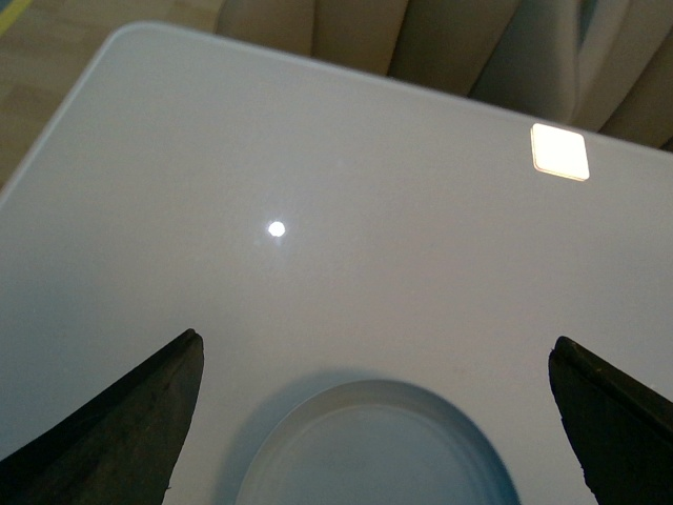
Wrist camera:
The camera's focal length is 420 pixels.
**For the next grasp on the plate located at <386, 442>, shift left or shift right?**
right

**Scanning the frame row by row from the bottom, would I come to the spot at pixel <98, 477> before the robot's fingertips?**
yes

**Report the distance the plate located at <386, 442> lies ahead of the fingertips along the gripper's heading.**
0.128 metres

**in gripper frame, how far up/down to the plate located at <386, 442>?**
down 0.210 metres

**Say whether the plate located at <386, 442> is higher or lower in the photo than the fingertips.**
lower

